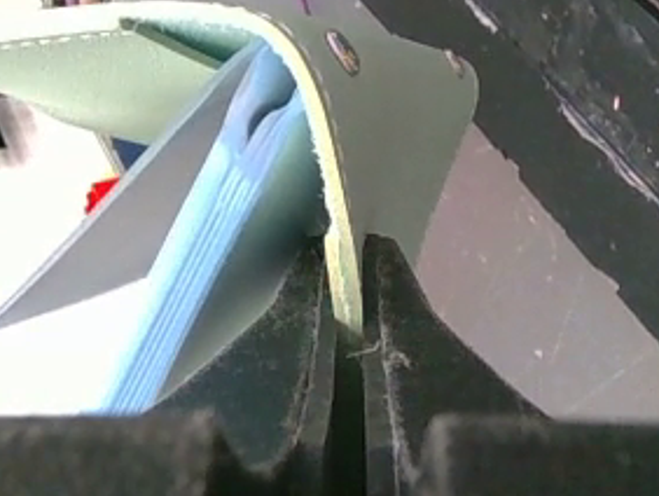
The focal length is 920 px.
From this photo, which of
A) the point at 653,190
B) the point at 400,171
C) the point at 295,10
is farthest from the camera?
the point at 295,10

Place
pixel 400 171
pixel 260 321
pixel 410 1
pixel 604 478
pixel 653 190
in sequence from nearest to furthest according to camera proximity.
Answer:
pixel 604 478
pixel 260 321
pixel 400 171
pixel 653 190
pixel 410 1

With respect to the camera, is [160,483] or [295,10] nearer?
[160,483]

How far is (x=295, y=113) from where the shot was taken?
0.428 ft

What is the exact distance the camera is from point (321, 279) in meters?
0.123

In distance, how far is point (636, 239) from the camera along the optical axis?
1.383 ft

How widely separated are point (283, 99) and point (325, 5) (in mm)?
483

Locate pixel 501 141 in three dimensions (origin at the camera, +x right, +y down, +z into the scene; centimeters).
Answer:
(9.2, -5.7, 48.5)

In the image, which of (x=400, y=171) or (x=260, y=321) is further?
(x=400, y=171)

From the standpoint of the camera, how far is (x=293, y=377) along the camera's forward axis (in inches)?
3.51

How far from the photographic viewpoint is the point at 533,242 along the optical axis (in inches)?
19.04

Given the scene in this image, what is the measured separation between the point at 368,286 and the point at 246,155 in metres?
0.028

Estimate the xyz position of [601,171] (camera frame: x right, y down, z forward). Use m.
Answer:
(0.129, -0.036, 0.429)

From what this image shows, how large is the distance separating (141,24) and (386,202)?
0.157 feet

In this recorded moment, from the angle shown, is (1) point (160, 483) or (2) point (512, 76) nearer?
(1) point (160, 483)

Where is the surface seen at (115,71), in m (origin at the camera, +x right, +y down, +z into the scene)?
(-0.036, -0.030, 0.154)

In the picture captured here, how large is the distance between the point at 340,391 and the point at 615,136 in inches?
14.15

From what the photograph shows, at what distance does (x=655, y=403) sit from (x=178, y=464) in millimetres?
440

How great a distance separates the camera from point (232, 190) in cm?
13.1

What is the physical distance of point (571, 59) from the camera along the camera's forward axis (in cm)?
43.1

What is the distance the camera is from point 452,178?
0.527 m

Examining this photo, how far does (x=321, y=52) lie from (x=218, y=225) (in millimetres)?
30

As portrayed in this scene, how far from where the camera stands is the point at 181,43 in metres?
0.143
